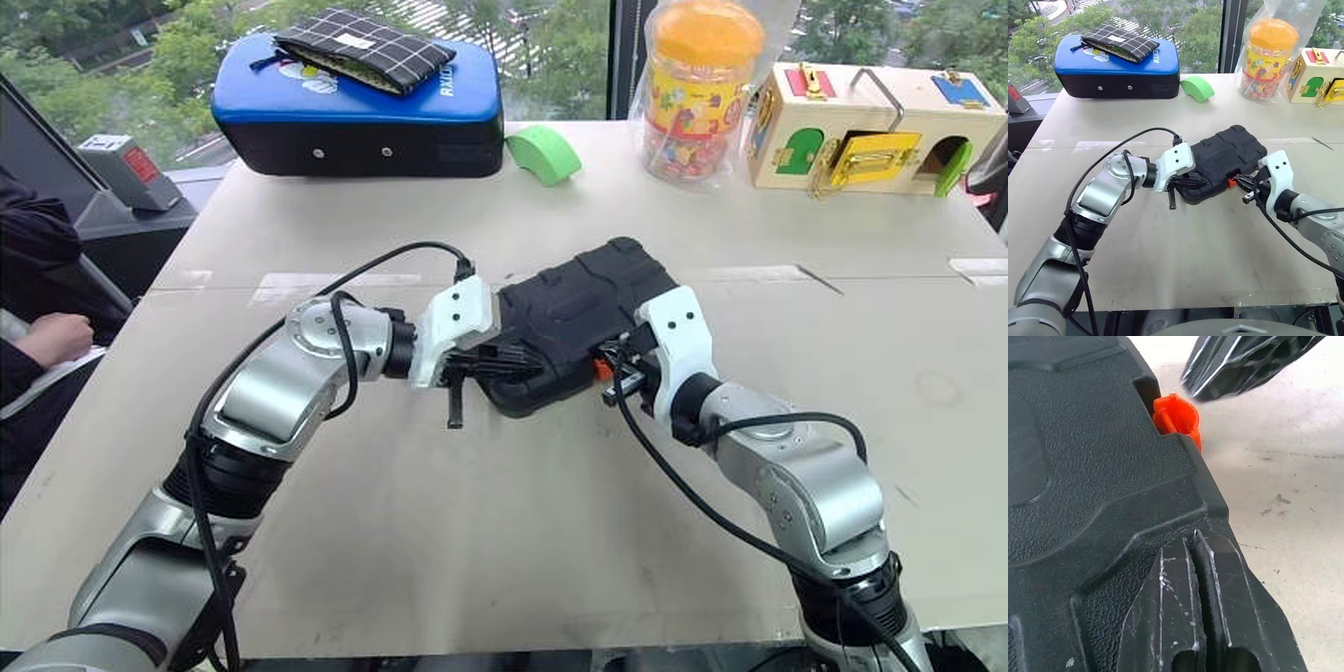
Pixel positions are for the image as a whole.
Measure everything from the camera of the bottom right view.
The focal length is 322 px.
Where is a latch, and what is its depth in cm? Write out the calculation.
Location: (1175, 416)
Opposite edges: (1152, 406), (1199, 428)
Size in the image = sqrt((1199 - 1152)**2 + (428 - 406)**2) = 52 px
Real size ~ 2.3 cm
Distance from the camera = focal length * real size / size in the image = 322 * 2.3 / 52 = 14.2 cm
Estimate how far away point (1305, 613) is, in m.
0.135
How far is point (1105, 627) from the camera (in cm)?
8.8
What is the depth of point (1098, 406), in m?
0.131
